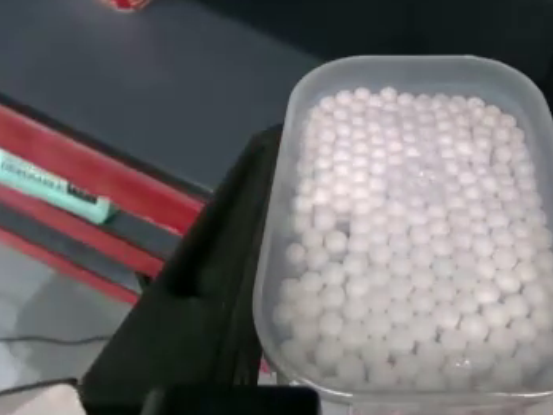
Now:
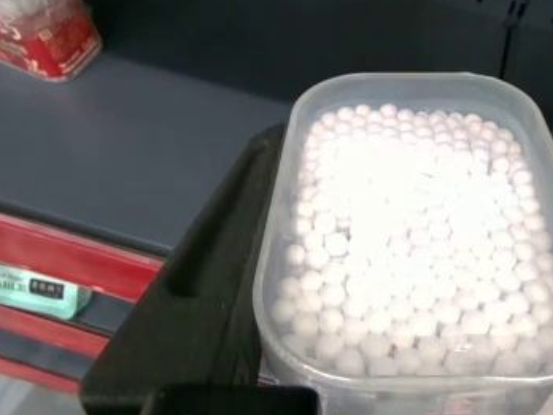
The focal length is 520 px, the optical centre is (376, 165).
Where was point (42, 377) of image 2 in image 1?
[65, 266]
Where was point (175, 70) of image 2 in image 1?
[236, 19]
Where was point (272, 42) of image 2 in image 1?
[332, 3]
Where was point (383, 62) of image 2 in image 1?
[437, 41]
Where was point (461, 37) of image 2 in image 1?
[517, 25]
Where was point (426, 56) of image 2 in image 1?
[480, 40]
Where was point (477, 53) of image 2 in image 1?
[530, 44]
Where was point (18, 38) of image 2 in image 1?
out of view
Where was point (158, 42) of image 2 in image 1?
out of view
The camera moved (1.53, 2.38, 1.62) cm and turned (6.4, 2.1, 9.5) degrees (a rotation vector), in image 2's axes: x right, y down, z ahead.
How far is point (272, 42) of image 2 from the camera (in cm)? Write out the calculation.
In image 1: (332, 3)
Lens distortion: small
With the camera's turn undone = (332, 3) rotated by (-6.4, -2.1, -9.5) degrees = (293, 75)
Shift in y = 75 - 42 = 33 px
Pixels from centre = 75 - 165 = -90 px
Depth = (focal length × move down - pixels from centre × move ahead) / shift = (520 × 2.38 - (-90) × 1.62) / 33 = (1237.6 - (-145.8)) / 33 = 1383.4 / 33 = 41.9 cm
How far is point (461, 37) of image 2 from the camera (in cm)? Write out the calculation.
In image 1: (517, 25)
Lens distortion: small
With the camera's turn undone = (517, 25) rotated by (-6.4, -2.1, -9.5) degrees = (474, 67)
Shift in y = 67 - 37 = 30 px
Pixels from centre = 67 - 165 = -98 px
Depth = (focal length × move down - pixels from centre × move ahead) / shift = (520 × 2.38 - (-98) × 1.62) / 30 = (1237.6 - (-158.76)) / 30 = 1396.36 / 30 = 46.5 cm
